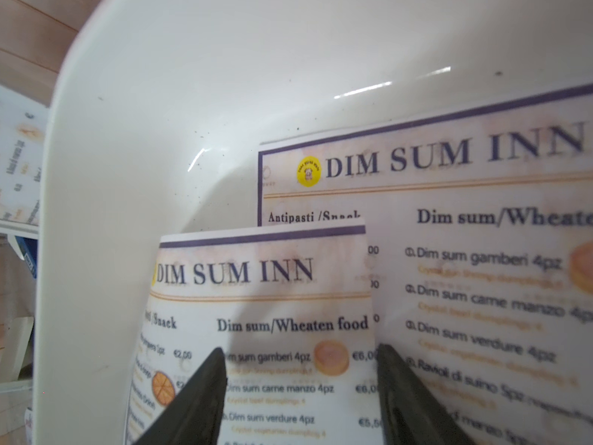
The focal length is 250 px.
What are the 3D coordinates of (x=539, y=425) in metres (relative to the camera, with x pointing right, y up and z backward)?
(0.076, -0.059, -0.077)

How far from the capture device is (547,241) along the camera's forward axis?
75 mm

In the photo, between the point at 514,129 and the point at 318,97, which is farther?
the point at 318,97

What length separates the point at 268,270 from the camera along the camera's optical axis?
107 mm

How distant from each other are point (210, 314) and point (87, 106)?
0.303 feet

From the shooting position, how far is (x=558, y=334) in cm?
7.6

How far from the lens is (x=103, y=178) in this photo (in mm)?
119

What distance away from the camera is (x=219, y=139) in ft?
0.410

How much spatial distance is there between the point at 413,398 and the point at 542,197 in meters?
0.067

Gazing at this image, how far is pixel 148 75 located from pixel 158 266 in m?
0.073

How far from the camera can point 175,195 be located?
0.441 ft

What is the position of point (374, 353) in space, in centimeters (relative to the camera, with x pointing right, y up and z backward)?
(3.0, -4.7, -9.7)

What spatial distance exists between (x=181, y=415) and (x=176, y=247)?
0.064 m

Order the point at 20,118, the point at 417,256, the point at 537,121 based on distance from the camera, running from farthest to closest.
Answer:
the point at 20,118 > the point at 417,256 > the point at 537,121

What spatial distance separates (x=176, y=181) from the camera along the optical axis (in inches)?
5.23

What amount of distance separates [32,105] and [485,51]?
0.589ft

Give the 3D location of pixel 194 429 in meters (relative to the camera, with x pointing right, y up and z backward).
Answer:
(-0.027, -0.052, -0.069)

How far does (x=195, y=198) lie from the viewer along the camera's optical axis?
0.439ft

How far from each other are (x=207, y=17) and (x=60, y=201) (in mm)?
98

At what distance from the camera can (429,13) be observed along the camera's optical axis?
79 mm

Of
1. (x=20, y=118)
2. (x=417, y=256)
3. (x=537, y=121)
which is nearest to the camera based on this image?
(x=537, y=121)

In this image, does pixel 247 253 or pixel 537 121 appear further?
pixel 247 253
